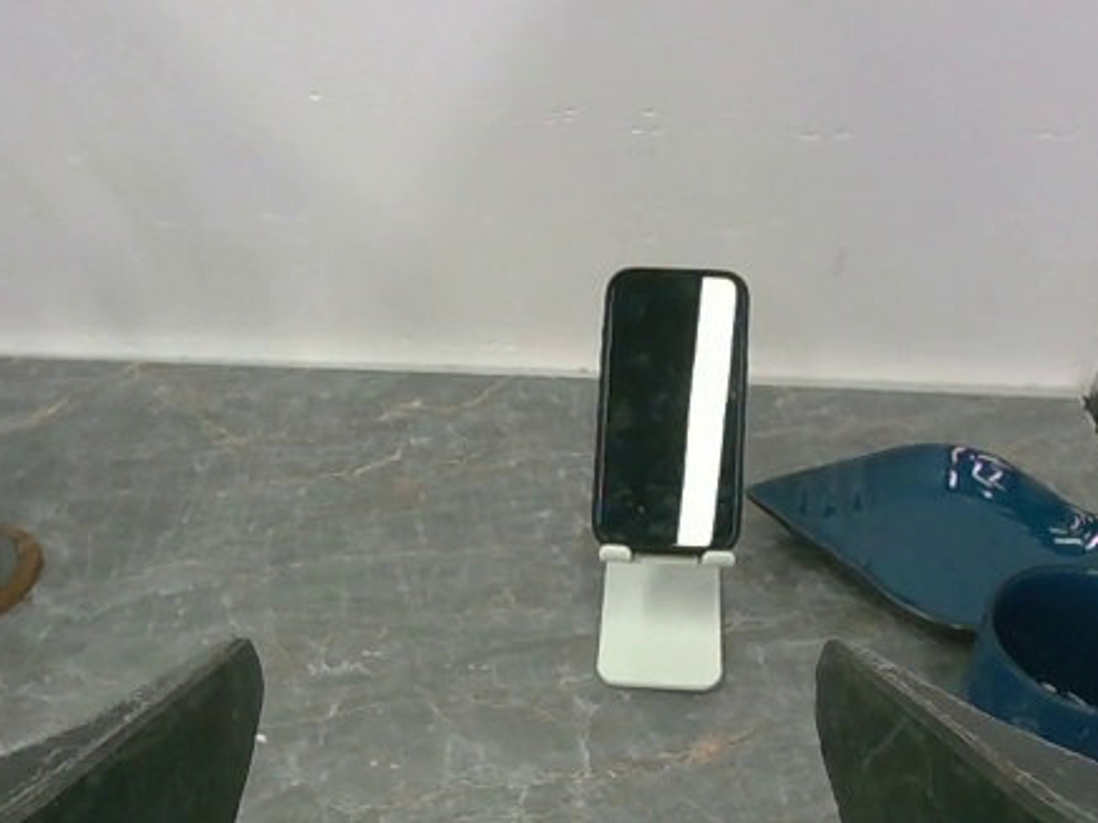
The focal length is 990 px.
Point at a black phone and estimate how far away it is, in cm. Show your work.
Position in the image: (671, 416)
Edge pixels: (665, 553), (677, 269)
Apparent size = √((677 − 665)² + (553 − 269)²) = 284 px
Real size ≈ 14.9 cm
Distance = focal length × real size / apparent size = 990 × 14.9 / 284 = 51.9 cm
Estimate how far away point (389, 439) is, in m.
0.701
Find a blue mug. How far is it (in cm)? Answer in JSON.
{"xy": [1086, 660], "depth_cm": 47.7}
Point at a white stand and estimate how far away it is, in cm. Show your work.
Position in the image: (661, 643)
Edge pixels: (602, 616), (717, 622)
Apparent size = √((717 − 602)² + (622 − 616)²) = 115 px
Real size ≈ 6.4 cm
Distance = focal length × real size / apparent size = 990 × 6.4 / 115 = 55.1 cm
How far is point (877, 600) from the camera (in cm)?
56.6
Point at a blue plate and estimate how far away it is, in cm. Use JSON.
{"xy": [935, 522], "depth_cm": 58.8}
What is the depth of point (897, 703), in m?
0.115
